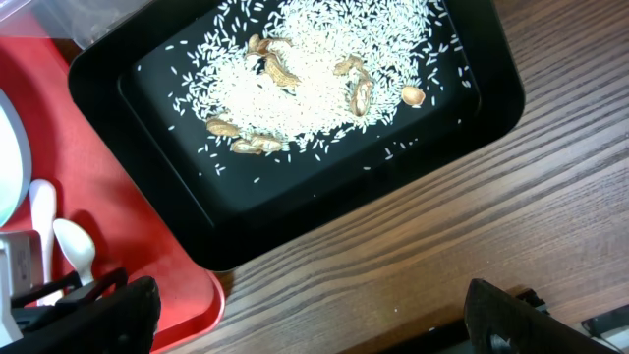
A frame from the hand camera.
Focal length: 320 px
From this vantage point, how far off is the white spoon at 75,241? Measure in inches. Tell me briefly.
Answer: The white spoon at 75,241 is at a depth of 11.3 inches.
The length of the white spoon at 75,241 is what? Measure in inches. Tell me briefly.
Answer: Measured end to end, the white spoon at 75,241 is approximately 2.1 inches.
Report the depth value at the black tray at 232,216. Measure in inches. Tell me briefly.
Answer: The black tray at 232,216 lies at roughly 11.2 inches from the camera.
